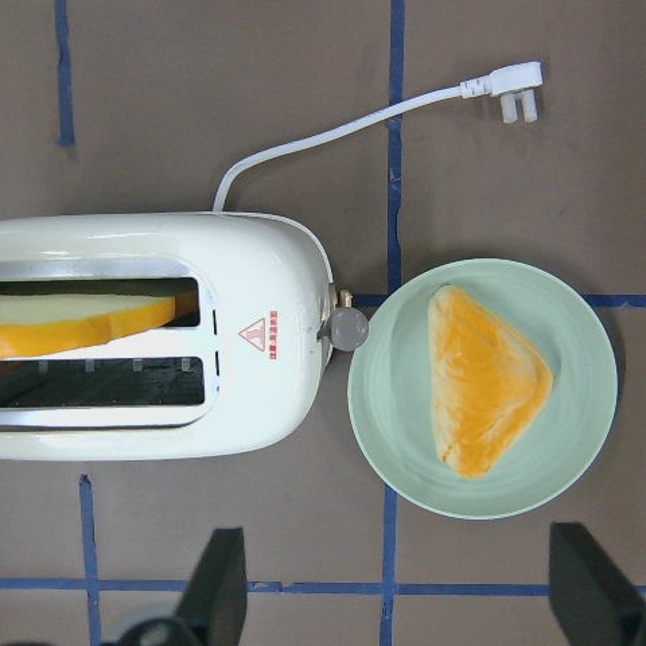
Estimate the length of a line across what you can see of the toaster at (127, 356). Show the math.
Real size ≈ 12.8 cm
Edges: (127, 214), (127, 459)
Size in pixels = 459 − 214 = 245 px
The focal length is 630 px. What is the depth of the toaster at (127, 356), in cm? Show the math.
Depth = focal length × real size / size in pixels = 630 × 12.8 / 245 = 32.9 cm
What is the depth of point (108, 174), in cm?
46.3
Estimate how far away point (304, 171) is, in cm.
45.9
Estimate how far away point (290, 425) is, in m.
0.331
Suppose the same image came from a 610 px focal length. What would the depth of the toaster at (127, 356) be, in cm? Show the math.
Depth = focal length × real size / size in pixels = 610 × 12.8 / 245 = 31.9 cm
